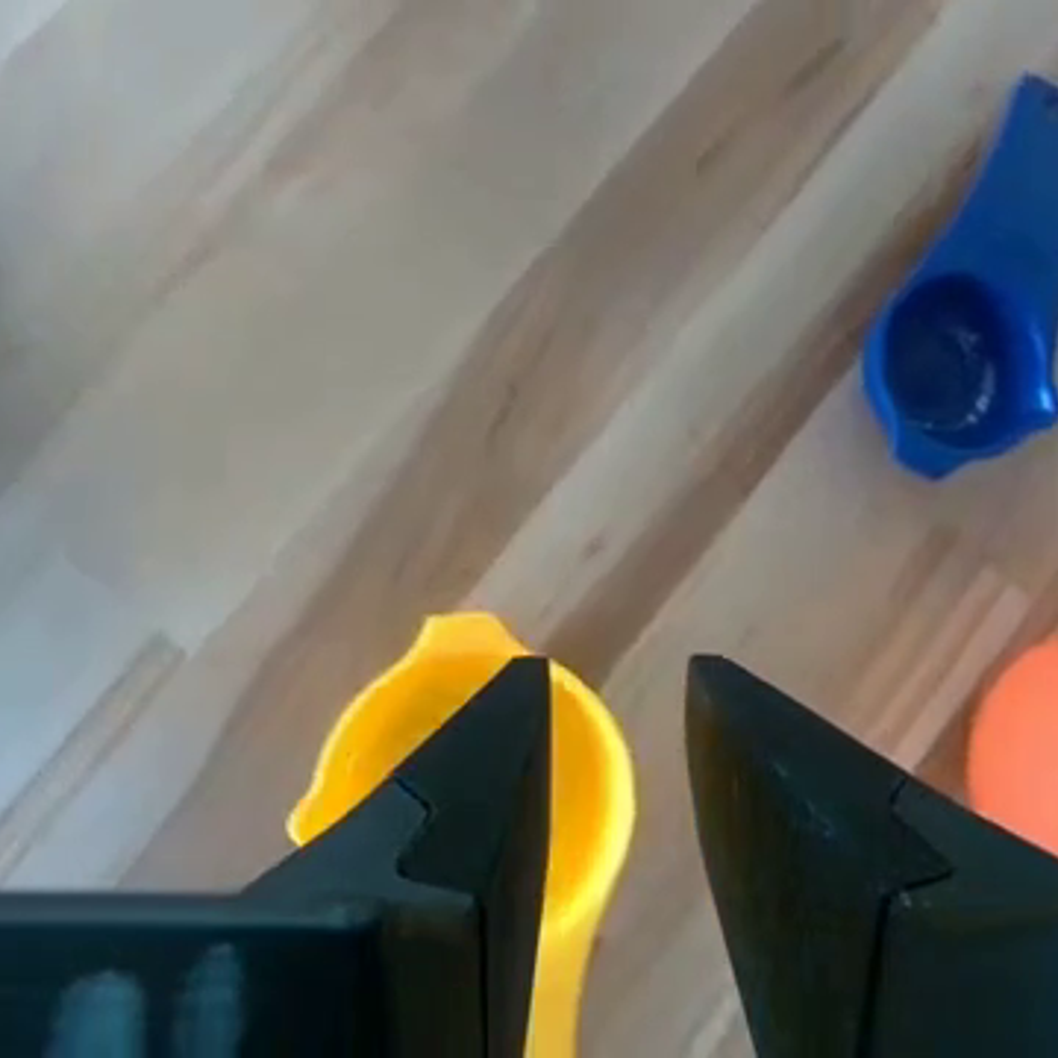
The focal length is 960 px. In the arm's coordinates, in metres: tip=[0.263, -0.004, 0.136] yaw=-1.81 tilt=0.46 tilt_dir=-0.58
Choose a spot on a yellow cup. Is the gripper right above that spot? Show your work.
Yellow cup: at (459, 650)
Where the gripper would land: (491, 656)
Error right in the image ~ -0.012 m
Error up in the image ~ 0.002 m
Image right, in the arm's axes = (cos(yaw), sin(yaw)) = (cos(-1.81), sin(-1.81)) = (-0.237, -0.972)
Image up, in the arm's axes = (-sin(yaw), cos(yaw)) = (0.972, -0.237)
Move = error right * image right + error up * image up = -0.012 * (-0.237, -0.972) + 0.002 * (0.972, -0.237) = (0.005, 0.011) m
Target = tip + move = (0.263, -0.004) + (0.005, 0.011) = (0.268, 0.007) m
Distance to move = sqrt(0.005**2 + 0.011**2) = 0.012 m
Lined up (within 0.02 m)? 0.012 < 0.02, so yes
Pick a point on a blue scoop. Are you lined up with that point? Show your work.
Blue scoop: at (962, 336)
Where the gripper would land: (491, 656)
Error right in the image ~ 0.133 m
Error up in the image ~ 0.090 m
Image right, in the arm's axes = (cos(yaw), sin(yaw)) = (cos(-1.81), sin(-1.81)) = (-0.237, -0.972)
Image up, in the arm's axes = (-sin(yaw), cos(yaw)) = (0.972, -0.237)
Move = error right * image right + error up * image up = 0.133 * (-0.237, -0.972) + 0.090 * (0.972, -0.237) = (0.056, -0.151) m
Target = tip + move = (0.263, -0.004) + (0.056, -0.151) = (0.319, -0.155) m
Distance to move = sqrt(0.056**2 + (-0.151)**2) = 0.161 m
Lined up (within 0.02 m)? 0.161 >= 0.02, so no
